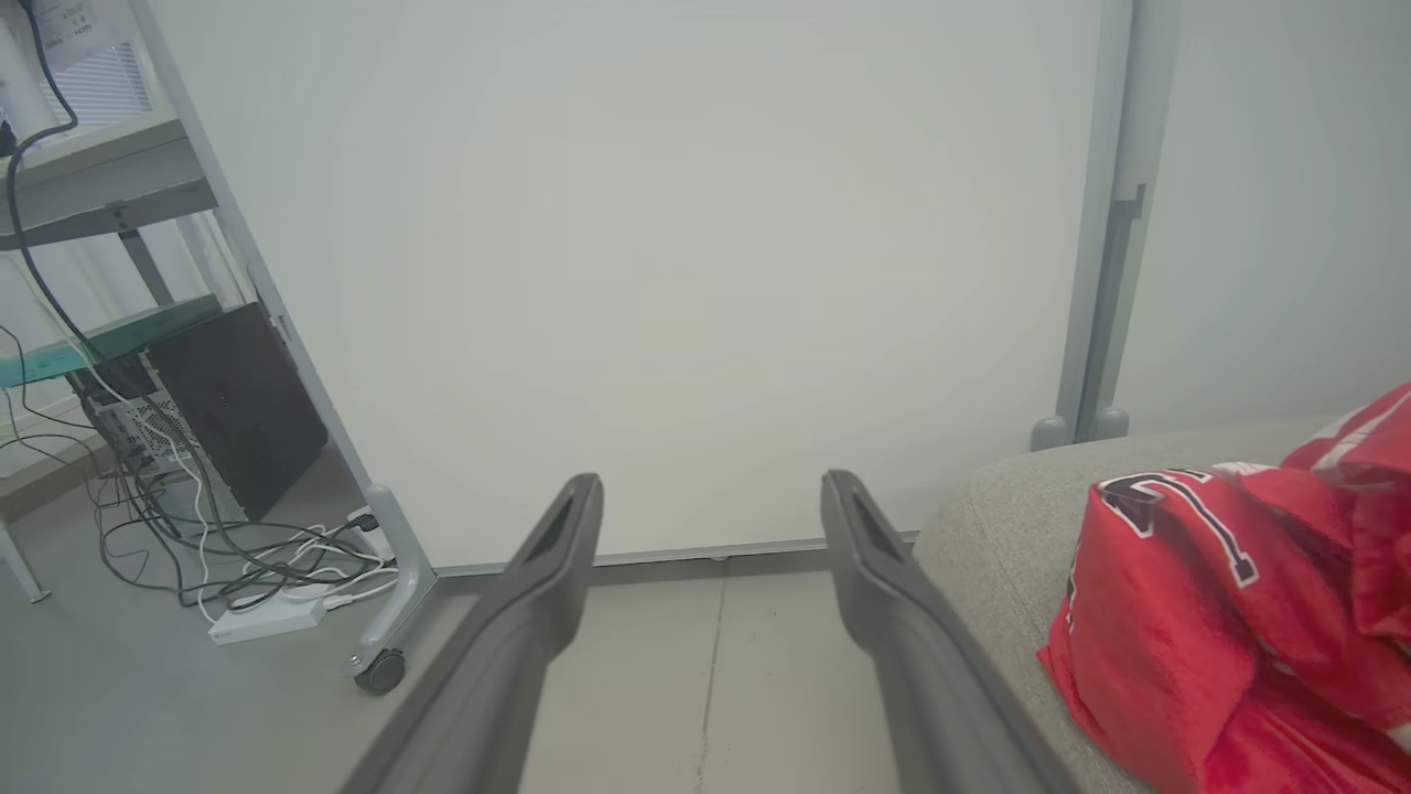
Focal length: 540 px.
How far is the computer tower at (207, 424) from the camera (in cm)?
124.7
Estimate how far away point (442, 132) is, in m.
0.586
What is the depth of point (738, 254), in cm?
62.7
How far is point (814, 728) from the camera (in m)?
0.633
